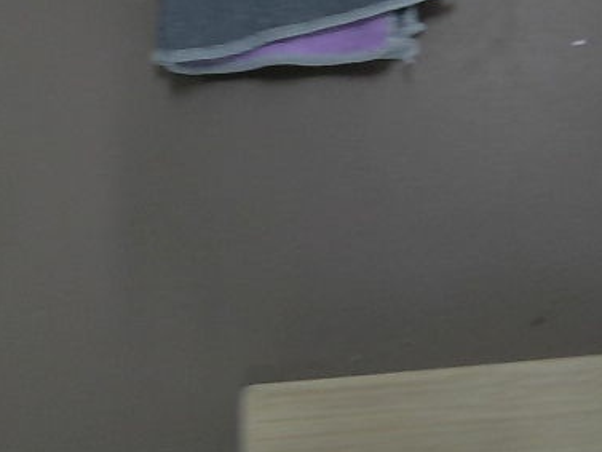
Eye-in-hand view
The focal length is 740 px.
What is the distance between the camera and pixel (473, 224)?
Approximately 311 millimeters.

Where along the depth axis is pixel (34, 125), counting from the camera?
Approximately 363 millimeters.

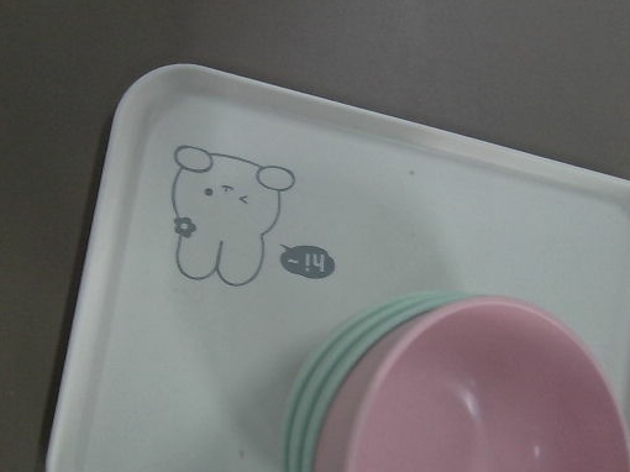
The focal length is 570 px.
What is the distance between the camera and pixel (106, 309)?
Approximately 265 millimeters.

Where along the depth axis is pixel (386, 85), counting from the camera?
Approximately 307 millimeters.

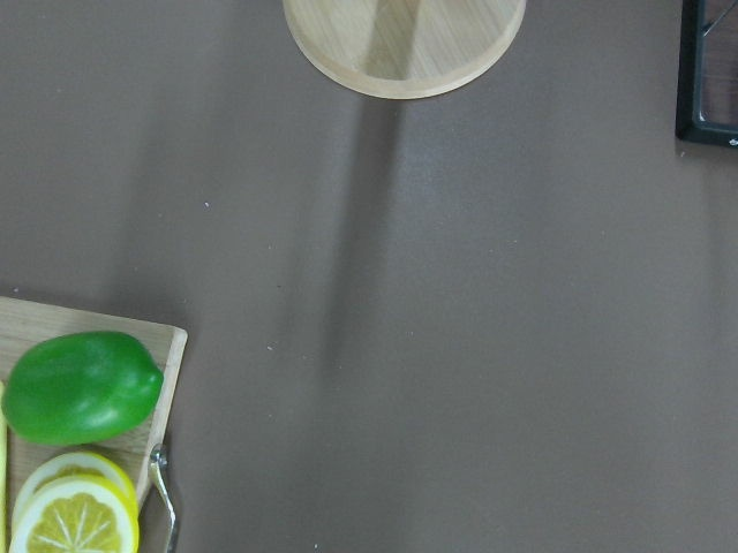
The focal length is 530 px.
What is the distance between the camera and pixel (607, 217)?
Approximately 301 millimeters.

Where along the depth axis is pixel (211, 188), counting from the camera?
Approximately 314 millimeters.

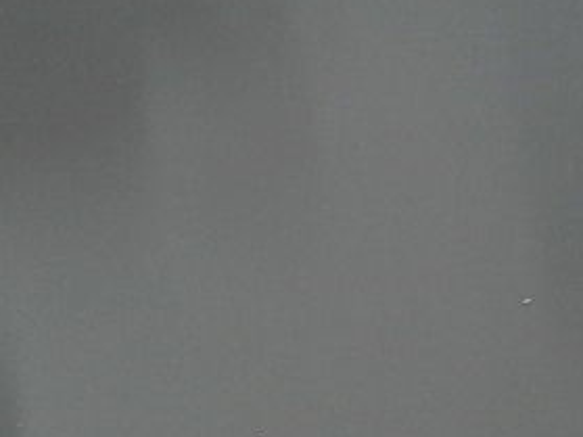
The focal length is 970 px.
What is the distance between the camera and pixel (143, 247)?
Approximately 333 millimeters.

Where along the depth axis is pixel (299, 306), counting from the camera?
Approximately 326 millimeters.

